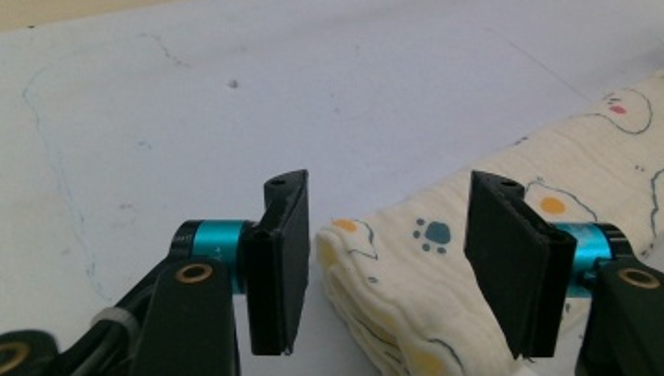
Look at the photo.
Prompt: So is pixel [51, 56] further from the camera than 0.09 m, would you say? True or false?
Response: true

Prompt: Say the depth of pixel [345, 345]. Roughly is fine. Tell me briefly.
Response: 0.15 m, roughly.

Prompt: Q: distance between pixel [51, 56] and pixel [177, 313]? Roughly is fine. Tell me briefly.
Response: Close to 0.23 m.

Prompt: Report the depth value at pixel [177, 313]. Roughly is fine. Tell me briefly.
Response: 0.06 m or so.

